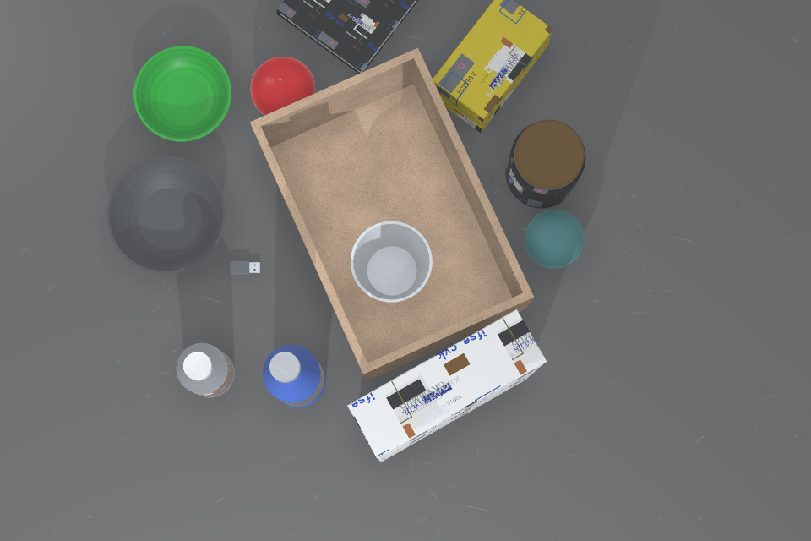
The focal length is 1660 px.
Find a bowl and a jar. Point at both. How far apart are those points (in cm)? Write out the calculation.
Bowl: pixel (182, 93), depth ≈ 191.7 cm
Jar: pixel (545, 163), depth ≈ 178.8 cm
Offset across the image ≈ 41.9 cm
Depth offset = 191.7 − 178.8 = 12.9 cm
Distance = √(offset across the image² + depth offset²) = √(41.9² + 12.9²) = 43.8 cm
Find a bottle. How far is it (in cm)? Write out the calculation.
Location: (205, 370)
Opposite edges: (191, 391), (219, 349)
Apparent span = √((219 − 191)² + (391 − 349)²) = 50 px
Actual span ≈ 5.3 cm
Distance = focal length × actual span / apparent span = 1660 × 5.3 / 50 = 176.0 cm
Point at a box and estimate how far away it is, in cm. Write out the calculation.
Location: (447, 385)
Opposite edges: (363, 434), (532, 337)
Apparent span = √((532 − 363)² + (434 − 337)²) = 195 px
Actual span ≈ 18.7 cm
Distance = focal length × actual span / apparent span = 1660 × 18.7 / 195 = 159.2 cm
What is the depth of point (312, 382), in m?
1.728
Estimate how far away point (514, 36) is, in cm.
185.4
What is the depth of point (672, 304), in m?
1.890
